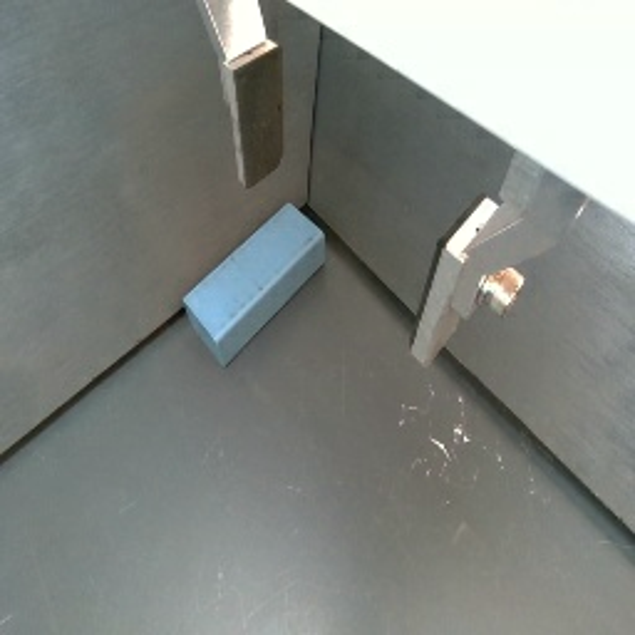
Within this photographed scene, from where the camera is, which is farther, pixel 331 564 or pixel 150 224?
pixel 150 224

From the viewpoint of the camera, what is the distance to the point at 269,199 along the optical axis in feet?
1.017

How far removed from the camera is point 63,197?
243 mm

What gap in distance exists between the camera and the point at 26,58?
0.229m

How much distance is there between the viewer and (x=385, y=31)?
7.9cm

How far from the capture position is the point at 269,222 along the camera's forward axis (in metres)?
0.294

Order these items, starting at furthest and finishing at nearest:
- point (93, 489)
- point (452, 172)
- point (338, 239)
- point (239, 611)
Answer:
point (338, 239) → point (452, 172) → point (93, 489) → point (239, 611)

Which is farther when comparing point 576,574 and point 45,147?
point 45,147

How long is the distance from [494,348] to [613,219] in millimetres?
80

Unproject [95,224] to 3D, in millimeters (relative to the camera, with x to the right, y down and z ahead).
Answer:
(-141, -47, 253)

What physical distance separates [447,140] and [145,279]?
21.9 centimetres

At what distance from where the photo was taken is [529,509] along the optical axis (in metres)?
0.219

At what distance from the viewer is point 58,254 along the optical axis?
24.4 cm

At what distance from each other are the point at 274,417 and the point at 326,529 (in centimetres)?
6.1

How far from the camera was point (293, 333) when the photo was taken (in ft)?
0.917

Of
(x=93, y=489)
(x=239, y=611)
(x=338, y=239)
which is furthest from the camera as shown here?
(x=338, y=239)

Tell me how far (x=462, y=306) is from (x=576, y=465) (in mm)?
161

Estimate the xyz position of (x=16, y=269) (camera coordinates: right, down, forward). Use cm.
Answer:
(-18.0, -2.3, 23.5)

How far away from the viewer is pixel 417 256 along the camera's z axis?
26.9 cm

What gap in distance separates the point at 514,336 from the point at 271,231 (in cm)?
17.2

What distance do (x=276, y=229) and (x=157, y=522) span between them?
0.167 meters

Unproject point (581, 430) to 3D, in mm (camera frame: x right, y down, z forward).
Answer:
(151, 46, 214)

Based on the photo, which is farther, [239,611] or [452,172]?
[452,172]
